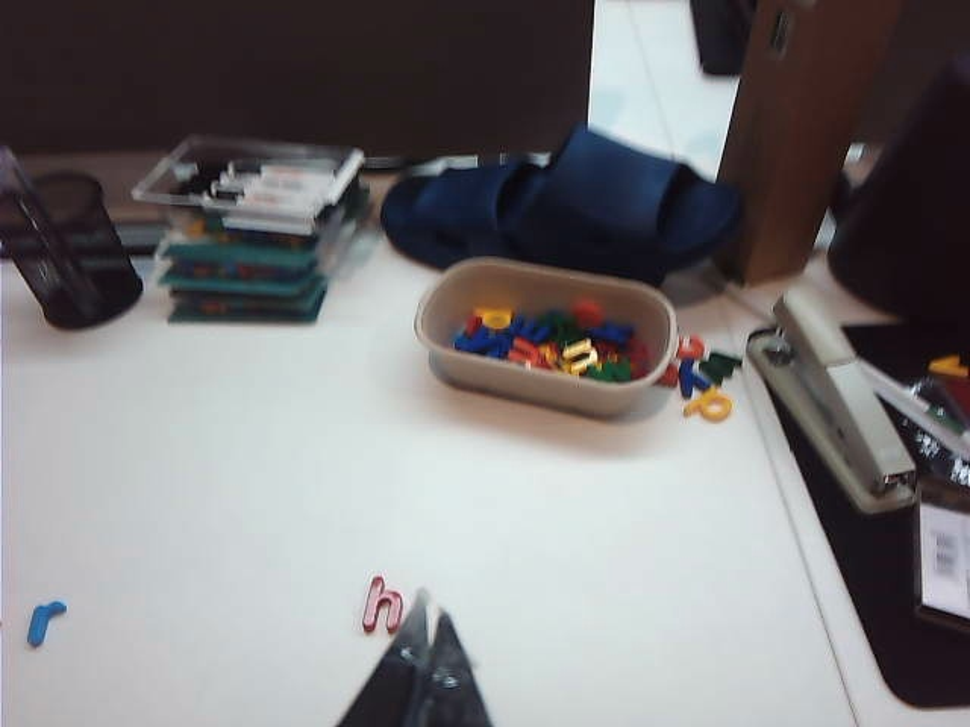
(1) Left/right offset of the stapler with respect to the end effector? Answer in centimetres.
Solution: Right: 22 centimetres.
